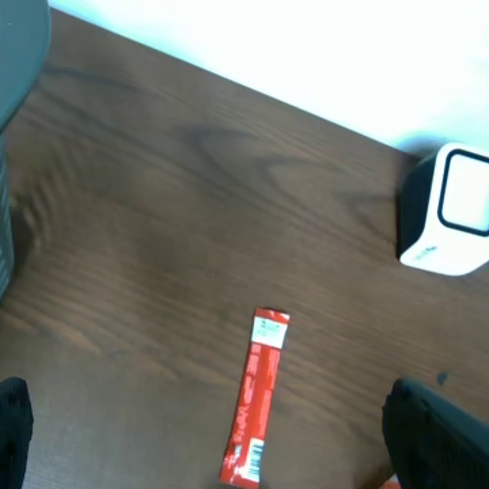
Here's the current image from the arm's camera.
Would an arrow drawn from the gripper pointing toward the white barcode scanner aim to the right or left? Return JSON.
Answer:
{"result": "right"}
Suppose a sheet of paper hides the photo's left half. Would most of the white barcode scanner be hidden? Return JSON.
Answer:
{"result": "no"}
